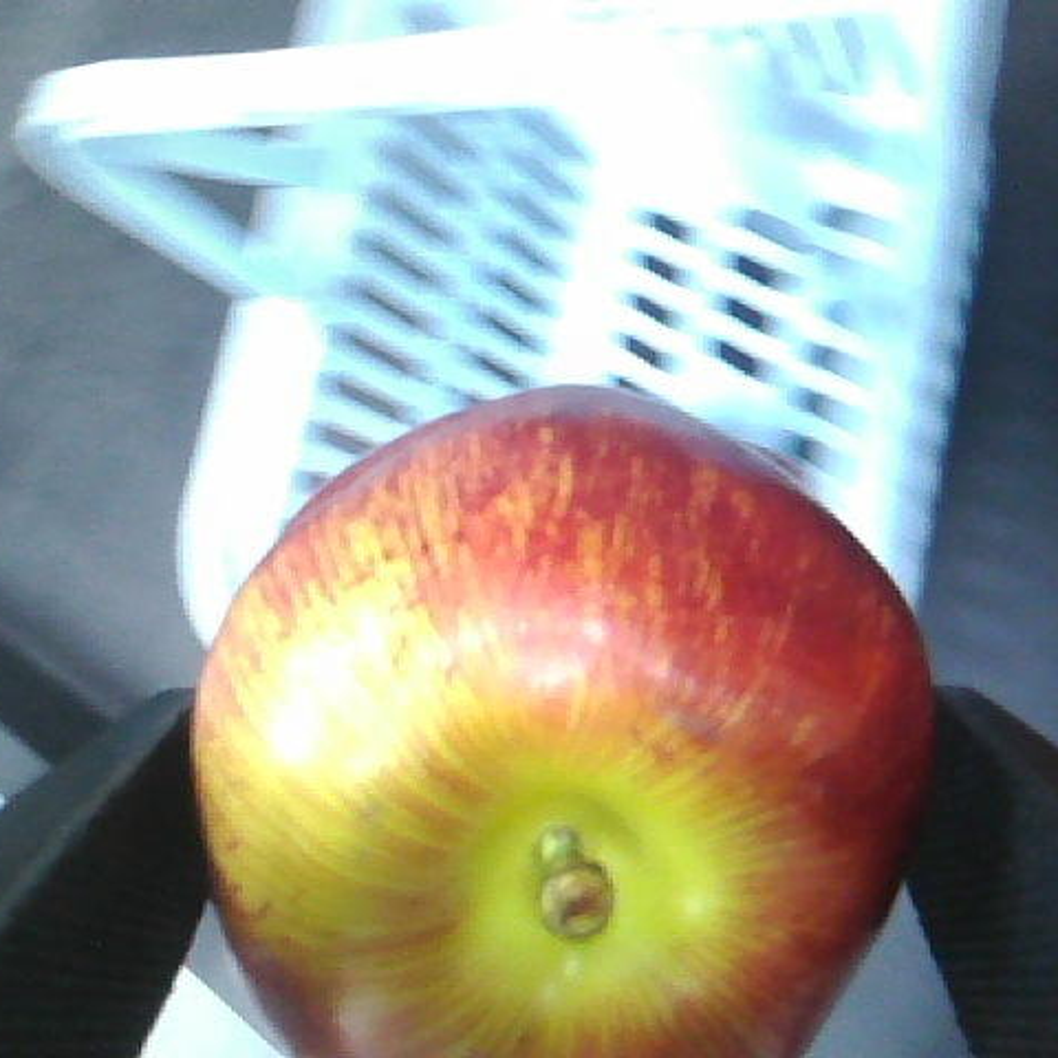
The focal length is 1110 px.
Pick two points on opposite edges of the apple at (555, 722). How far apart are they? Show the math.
Actual span ≈ 6.9 cm
Opposite edges: (195, 722), (931, 722)
Apparent span = 931 − 195 = 736 px
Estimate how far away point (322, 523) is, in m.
0.109
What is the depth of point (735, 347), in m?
0.390
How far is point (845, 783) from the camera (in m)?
0.099
